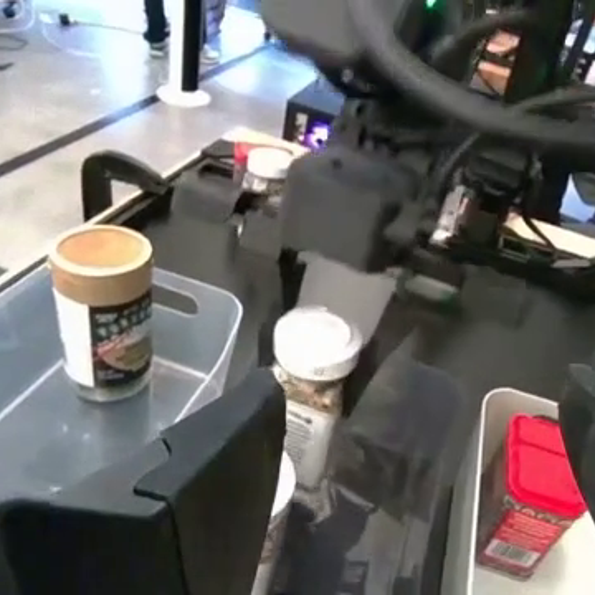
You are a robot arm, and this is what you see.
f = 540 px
[INFO] est. length of the tan-topped jar: 127 millimetres.
